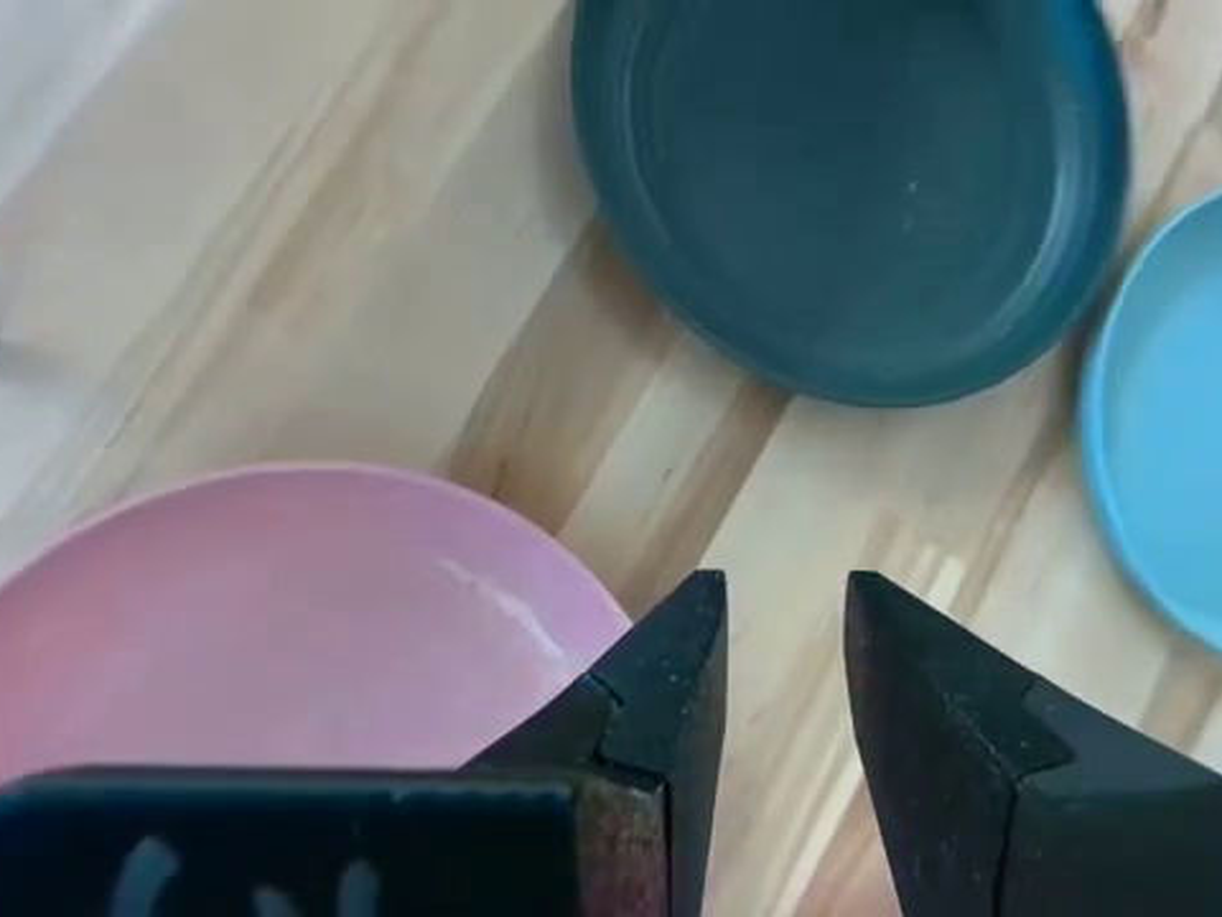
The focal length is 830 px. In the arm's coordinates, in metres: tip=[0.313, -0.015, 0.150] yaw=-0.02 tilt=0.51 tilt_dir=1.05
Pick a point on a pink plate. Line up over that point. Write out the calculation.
Pink plate: pixel (316, 615)
Where the gripper would land: (624, 570)
Error right in the image: about -0.091 m
Error up in the image: about -0.012 m
Image right, in the arm's axes = (cos(yaw), sin(yaw)) = (cos(-0.02), sin(-0.02)) = (1.000, -0.020)
Image up, in the arm's axes = (-sin(yaw), cos(yaw)) = (0.020, 1.000)
Move = error right * image right + error up * image up = -0.091 * (1.000, -0.020) + (-0.012) * (0.020, 1.000) = (-0.091, -0.010) m
Goal = tip + move = (0.313, -0.015) + (-0.091, -0.010) = (0.222, -0.025) m
Length of the move = sqrt((-0.091)^2 + (-0.010)^2) = 0.092 m
Lined up before the move (within 0.02 m)? 0.092 >= 0.02, so no
